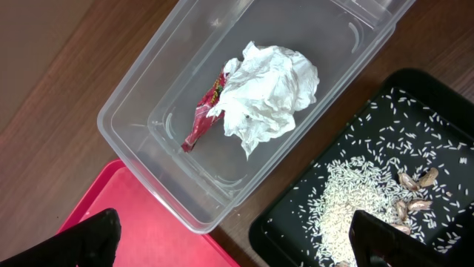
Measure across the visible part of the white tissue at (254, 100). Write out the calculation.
True size ≈ 13.1 cm
Edges: (224, 129), (302, 55)
Apparent size = √((302 − 224)² + (129 − 55)²) = 108 px
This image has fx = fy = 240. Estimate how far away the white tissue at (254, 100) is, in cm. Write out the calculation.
Depth = focal length × true size / apparent size = 240 × 13.1 / 108 = 29.1 cm
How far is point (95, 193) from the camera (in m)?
0.383
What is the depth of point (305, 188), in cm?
30.8
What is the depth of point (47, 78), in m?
0.438
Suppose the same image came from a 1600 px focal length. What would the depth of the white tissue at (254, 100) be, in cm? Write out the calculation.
Depth = focal length × true size / apparent size = 1600 × 13.1 / 108 = 194.1 cm
